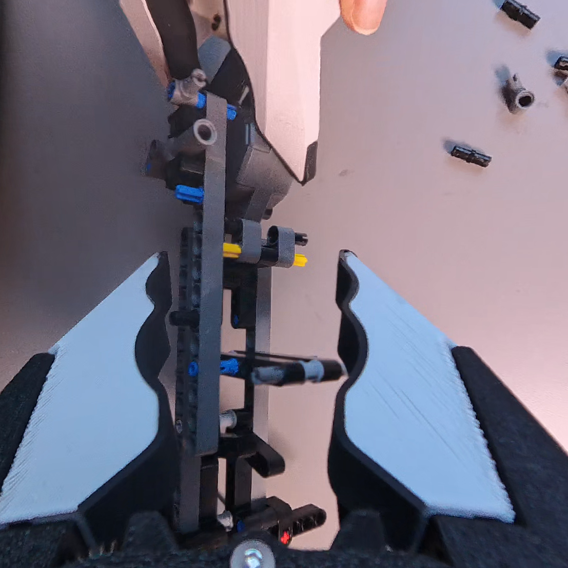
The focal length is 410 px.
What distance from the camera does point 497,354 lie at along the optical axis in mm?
196

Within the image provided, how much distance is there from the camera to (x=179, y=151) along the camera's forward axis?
13.3 centimetres

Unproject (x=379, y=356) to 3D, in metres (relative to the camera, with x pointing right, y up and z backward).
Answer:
(0.021, -0.016, -0.092)

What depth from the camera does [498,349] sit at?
19.6 cm

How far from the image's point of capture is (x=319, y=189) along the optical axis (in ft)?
0.664

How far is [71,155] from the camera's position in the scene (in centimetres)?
22.0

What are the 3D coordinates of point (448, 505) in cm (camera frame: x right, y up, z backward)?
(2.5, -3.4, -6.3)

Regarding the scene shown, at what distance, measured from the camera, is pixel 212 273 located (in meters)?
0.131

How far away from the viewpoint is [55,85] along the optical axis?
0.717 ft

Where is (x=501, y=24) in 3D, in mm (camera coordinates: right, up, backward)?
(91, 109, -187)

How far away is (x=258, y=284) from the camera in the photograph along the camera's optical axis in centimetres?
15.1

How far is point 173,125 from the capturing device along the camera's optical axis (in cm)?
13.9

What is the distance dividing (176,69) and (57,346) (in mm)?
118

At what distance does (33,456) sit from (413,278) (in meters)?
0.171
